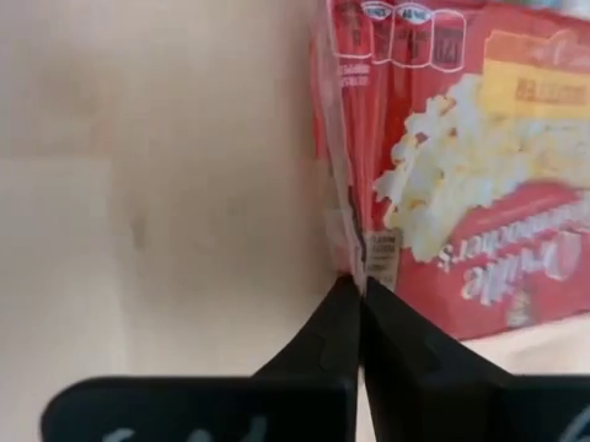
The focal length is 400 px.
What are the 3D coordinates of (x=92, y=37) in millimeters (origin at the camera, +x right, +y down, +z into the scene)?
(-44, -40, 89)

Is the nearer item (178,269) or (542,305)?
(178,269)

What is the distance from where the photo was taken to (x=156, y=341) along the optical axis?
11.3 cm

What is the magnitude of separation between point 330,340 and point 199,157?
0.059 m

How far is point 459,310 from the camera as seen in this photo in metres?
0.136

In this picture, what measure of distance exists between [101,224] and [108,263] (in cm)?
1.0

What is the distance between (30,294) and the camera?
9.8 cm

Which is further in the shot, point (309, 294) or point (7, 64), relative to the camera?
point (309, 294)

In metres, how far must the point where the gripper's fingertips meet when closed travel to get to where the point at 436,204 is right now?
0.039

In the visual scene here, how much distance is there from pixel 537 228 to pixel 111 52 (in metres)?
0.146

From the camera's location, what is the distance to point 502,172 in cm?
13.0

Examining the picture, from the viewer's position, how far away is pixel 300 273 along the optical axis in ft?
0.402

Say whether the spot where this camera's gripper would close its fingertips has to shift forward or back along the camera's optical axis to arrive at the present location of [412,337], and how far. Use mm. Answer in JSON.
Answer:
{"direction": "back", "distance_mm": 39}

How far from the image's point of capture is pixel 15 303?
9.8 centimetres

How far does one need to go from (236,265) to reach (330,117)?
49 mm

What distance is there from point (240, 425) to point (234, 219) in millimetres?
78

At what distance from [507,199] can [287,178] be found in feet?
0.257

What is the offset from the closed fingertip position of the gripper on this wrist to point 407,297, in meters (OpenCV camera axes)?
(0.018, 0.006, 0.018)

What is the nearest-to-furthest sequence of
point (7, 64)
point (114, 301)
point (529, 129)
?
point (7, 64) < point (114, 301) < point (529, 129)

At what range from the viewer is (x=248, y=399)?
0.114 feet

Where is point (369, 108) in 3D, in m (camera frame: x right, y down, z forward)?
(0.021, -0.031, 0.110)

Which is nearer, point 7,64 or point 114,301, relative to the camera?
point 7,64

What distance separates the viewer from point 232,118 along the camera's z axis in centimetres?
10.4

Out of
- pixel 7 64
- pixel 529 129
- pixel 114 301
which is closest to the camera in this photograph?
pixel 7 64

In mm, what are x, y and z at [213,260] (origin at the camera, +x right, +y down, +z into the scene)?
(-22, 11, 112)

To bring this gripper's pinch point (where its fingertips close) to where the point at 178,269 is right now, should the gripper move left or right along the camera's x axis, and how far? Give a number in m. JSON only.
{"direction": "left", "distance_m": 0.049}

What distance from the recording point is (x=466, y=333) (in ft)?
0.457
